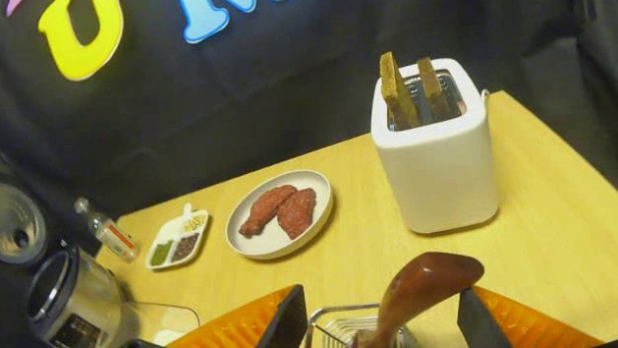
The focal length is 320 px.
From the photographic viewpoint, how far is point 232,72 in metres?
0.646

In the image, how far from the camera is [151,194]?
84.9cm

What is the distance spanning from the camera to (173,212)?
2.437 ft

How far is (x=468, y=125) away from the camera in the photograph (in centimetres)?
24.4

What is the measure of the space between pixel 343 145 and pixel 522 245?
0.422m

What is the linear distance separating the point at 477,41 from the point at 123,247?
981mm

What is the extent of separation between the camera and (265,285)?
40.3cm

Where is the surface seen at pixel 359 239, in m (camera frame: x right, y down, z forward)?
(0.062, 0.096, 0.397)

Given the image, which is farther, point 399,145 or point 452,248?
point 452,248

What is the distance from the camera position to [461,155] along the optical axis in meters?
0.257

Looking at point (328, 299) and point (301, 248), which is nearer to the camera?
point (328, 299)

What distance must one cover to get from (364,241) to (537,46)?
2.228ft

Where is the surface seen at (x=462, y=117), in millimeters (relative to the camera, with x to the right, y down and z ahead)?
(135, -57, 253)

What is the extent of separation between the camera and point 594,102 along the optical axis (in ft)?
1.730

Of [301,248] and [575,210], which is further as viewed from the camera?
[301,248]

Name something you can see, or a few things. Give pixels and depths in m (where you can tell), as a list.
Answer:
- small divided dish [176,239]: 0.594 m
- white toaster [438,163]: 0.263 m
- little bottle [105,227]
- wooden spoon [417,291]
- rice cooker [75,300]
- clear bowl [167,315]

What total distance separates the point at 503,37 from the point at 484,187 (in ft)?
1.819

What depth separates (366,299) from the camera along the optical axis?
314mm
